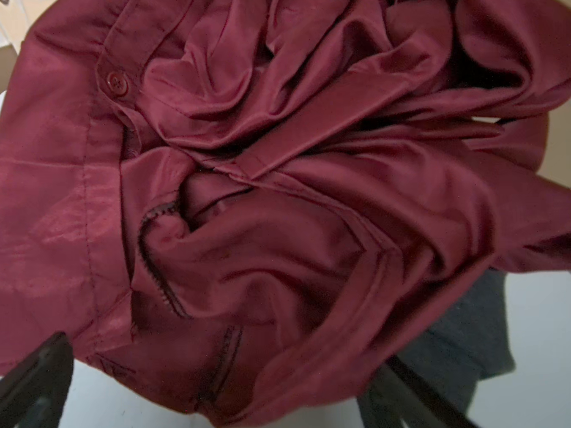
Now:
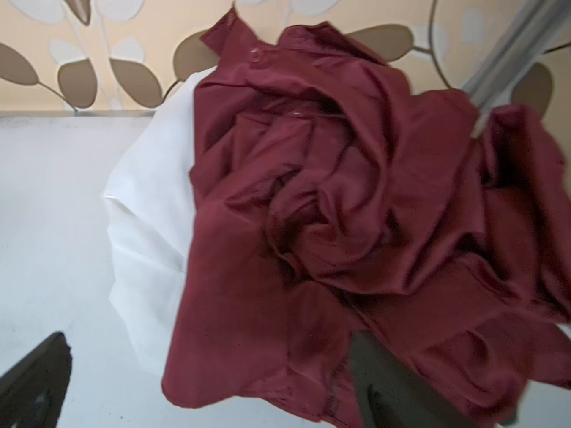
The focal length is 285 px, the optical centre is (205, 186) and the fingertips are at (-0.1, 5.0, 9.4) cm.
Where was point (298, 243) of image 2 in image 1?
[141, 92]
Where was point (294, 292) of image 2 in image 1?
[135, 160]
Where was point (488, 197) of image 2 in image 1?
[391, 9]
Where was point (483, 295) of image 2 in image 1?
[380, 79]
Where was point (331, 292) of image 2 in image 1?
[188, 156]
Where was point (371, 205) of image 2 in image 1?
[231, 19]
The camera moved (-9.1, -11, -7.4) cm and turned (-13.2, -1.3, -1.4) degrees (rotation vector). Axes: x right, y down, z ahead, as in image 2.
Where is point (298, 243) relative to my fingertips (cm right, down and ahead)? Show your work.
In image 1: (141, 92)
Lens distortion: small
Without the rotation = (141, 92) rotated by (13.2, 1.3, 1.4) degrees = (144, 11)
Parallax in y = 11 - 243 = -232 px
Pixels from centre = 11 - 186 = -175 px
Depth = (focal length * move down - pixels from centre * move ahead) / parallax = (285 * (-11) - (-175) * (-7.4)) / (-232) = (-3135 - 1295) / (-232) = -4430 / (-232) = 19.1 cm
Right of the camera: about 6.2 cm
Down from the camera: about 3.6 cm
From the fingertips = (right, down, depth) - fingertips = (6.2, 3.6, 19.1) - (-0.1, 5.0, 9.4) = (6.3, -1.4, 9.7) cm
Between the fingers? no
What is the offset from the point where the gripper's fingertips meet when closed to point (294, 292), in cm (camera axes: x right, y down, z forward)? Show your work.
In image 1: (135, 160)
Lens distortion: small
Without the rotation = (135, 160) rotated by (13.2, 1.3, 1.4) degrees = (140, 90)
Parallax in y = 90 - 292 = -202 px
Pixels from centre = 90 - 186 = -96 px
Depth = (focal length * move down - pixels from centre * move ahead) / parallax = (285 * (-11) - (-96) * (-7.4)) / (-202) = (-3135 - 710.4) / (-202) = -3845.4 / (-202) = 19.0 cm
Right of the camera: about 6.0 cm
Down from the camera: about 6.7 cm
From the fingertips = (right, down, depth) - fingertips = (6.0, 6.7, 19.0) - (-0.1, 5.0, 9.4) = (6.1, 1.7, 9.6) cm
Between the fingers? no
